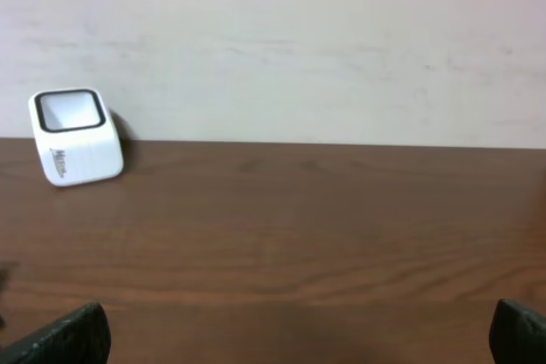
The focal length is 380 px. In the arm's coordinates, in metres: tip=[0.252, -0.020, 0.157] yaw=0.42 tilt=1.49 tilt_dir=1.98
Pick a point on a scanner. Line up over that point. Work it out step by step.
Scanner: pixel (75, 135)
Going straight down, the gripper lands: below the image
Offset right in the image ≈ -0.257 m
Offset up in the image ≈ 0.356 m
Image right, in the arm's axes = (cos(yaw), sin(yaw)) = (cos(0.42), sin(0.42)) = (0.913, 0.408)
Image up, in the arm's axes = (-sin(yaw), cos(yaw)) = (-0.408, 0.913)
Move = offset right × image right + offset up × image up = -0.257 × (0.913, 0.408) + 0.356 × (-0.408, 0.913) = (-0.380, 0.220) m
Target = tip + move = (0.252, -0.020) + (-0.380, 0.220) = (-0.128, 0.200) m
Distance to move = √((-0.380)² + 0.220²) = 0.439 m
Lined up before the move (within 0.02 m)? 0.439 ≥ 0.02, so no
